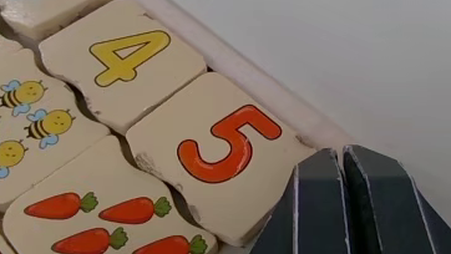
Ignore everything else; how wide is the pale square wooden tile near (116, 54)?
=> 2.6 centimetres.
So how far away from us is the pale square wooden tile near (116, 54) in this picture?
=> 11.6 centimetres.
